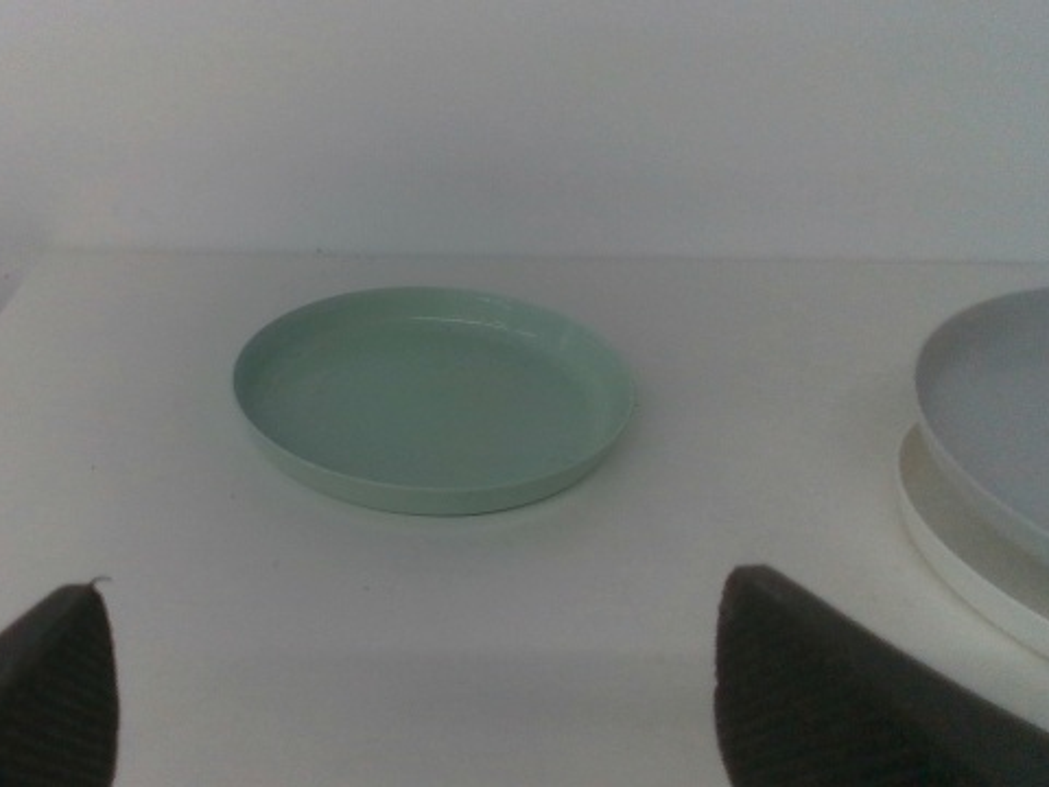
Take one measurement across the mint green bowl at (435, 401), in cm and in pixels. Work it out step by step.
Real size ≈ 18.2 cm
Edge pixels: (239, 402), (632, 402)
Size in the image = 632 - 239 = 393 px
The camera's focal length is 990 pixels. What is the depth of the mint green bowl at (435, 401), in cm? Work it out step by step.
Distance from the camera = focal length · real size / size in the image = 990 · 18.2 / 393 = 45.8 cm
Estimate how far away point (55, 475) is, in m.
0.426
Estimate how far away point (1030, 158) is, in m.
0.614
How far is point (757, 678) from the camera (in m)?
0.107
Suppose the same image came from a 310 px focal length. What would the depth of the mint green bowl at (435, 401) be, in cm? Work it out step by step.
Distance from the camera = focal length · real size / size in the image = 310 · 18.2 / 393 = 14.4 cm
